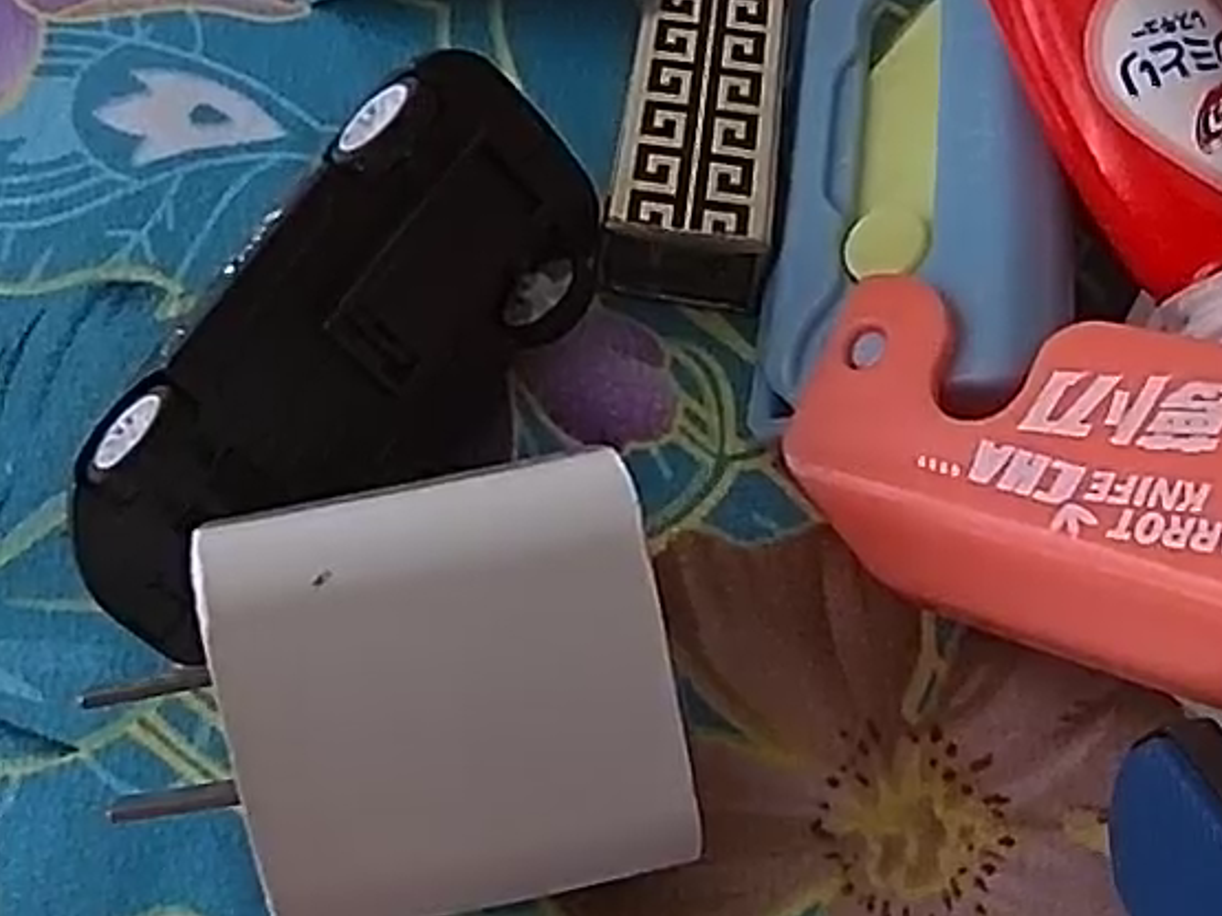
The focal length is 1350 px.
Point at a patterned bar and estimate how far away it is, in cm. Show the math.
Position in the image: (705, 95)
Opposite edges: (632, 52), (789, 78)
Size in pixels = √((789 − 632)² + (78 − 52)²) = 159 px
Real size ≈ 2.1 cm
Distance = focal length × real size / size in pixels = 1350 × 2.1 / 159 = 17.8 cm
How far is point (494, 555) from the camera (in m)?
0.121
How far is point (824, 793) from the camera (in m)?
0.138
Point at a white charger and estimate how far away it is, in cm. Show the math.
Position in the image: (441, 694)
Opposite edges: (225, 740), (668, 652)
Size in pixels = √((668 − 225)² + (740 − 652)²) = 452 px
Real size ≈ 4.1 cm
Distance = focal length × real size / size in pixels = 1350 × 4.1 / 452 = 12.2 cm
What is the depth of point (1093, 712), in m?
0.141
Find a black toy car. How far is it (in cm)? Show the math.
Position in the image: (346, 320)
Opposite edges: (138, 639), (556, 133)
Size in pixels = √((556 − 138)² + (639 − 133)²) = 656 px
Real size ≈ 7.5 cm
Distance = focal length × real size / size in pixels = 1350 × 7.5 / 656 = 15.4 cm
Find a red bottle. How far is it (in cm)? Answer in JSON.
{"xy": [1146, 73], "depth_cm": 13.5}
